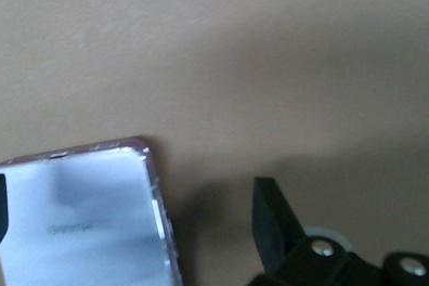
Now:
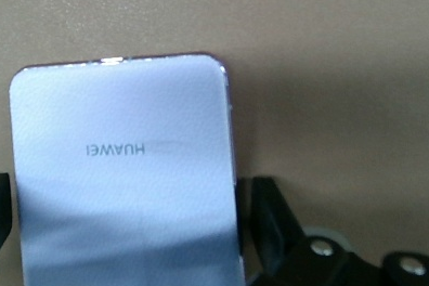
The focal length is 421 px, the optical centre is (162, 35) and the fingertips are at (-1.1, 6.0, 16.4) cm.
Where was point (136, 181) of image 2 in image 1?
[87, 253]
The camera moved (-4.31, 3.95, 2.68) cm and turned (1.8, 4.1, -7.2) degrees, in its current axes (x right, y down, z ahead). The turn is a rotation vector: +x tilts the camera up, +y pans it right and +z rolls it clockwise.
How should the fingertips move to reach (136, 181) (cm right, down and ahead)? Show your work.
Match in image 1: (87, 253)
Lens distortion: small
Corrected for the turn = (87, 253) rotated by (-1.8, -4.1, 7.2) degrees = (25, 261)
Shift in x = 25 − 136 = -111 px
Pixels from centre = 25 − 162 = -137 px
Depth = (focal length × move right − pixels from centre × move ahead) ÷ shift = (421 × (-4.31) − (-137) × 2.68) ÷ (-111) = (-1814.51 − (-367.16)) ÷ (-111) = -1447.35 ÷ (-111) = 13.0 cm
Right of the camera = (x − centre x) × depth ÷ focal length = (136 − 162) × 13.0 ÷ 421 = -0.8 cm
Down from the camera = (y − centre y) × depth ÷ focal length = (181 − 35) × 13.0 ÷ 421 = 4.5 cm
From the fingertips = (right, down, depth) − fingertips = (-0.8, 4.5, 13.0) − (-1.1, 6.0, 16.4) = (0.3, -1.5, -3.4) cm
Between the fingers? maybe
